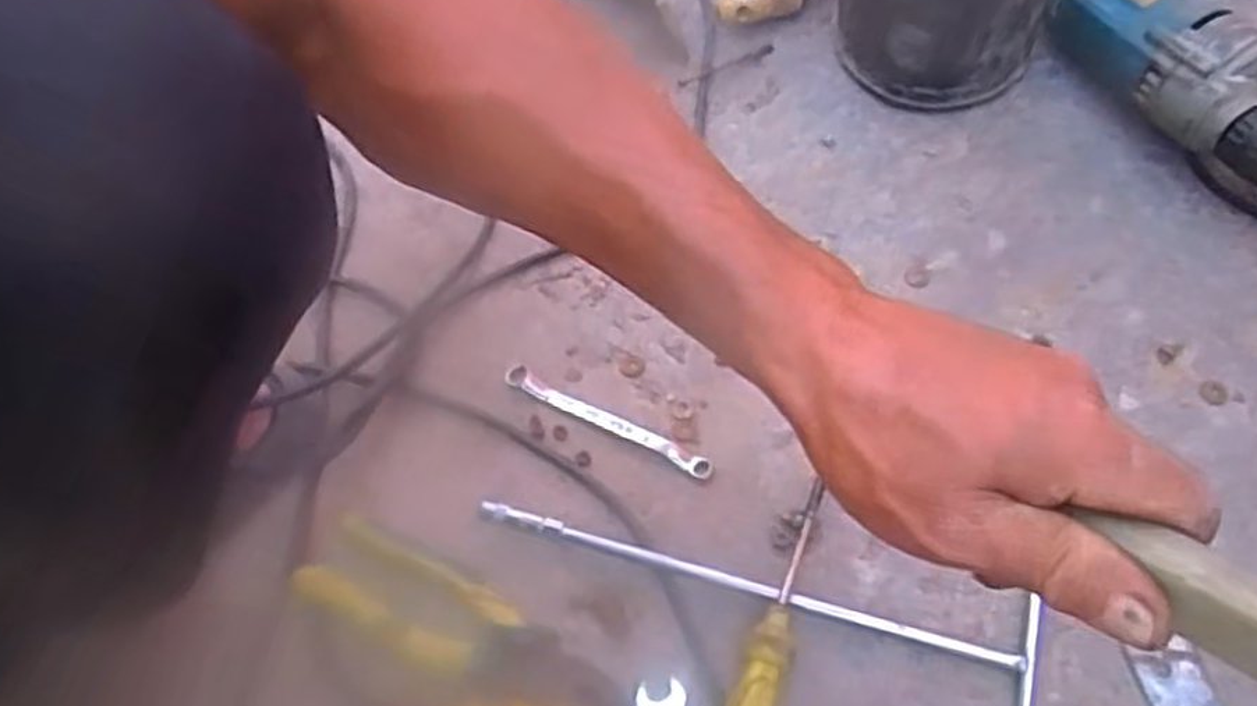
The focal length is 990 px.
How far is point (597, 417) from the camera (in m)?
0.573
